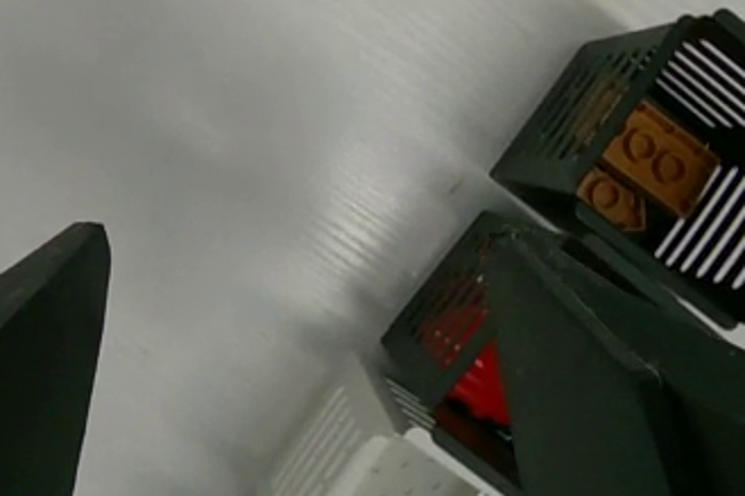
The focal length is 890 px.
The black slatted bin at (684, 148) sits 28.4 cm from the gripper's fingertips.
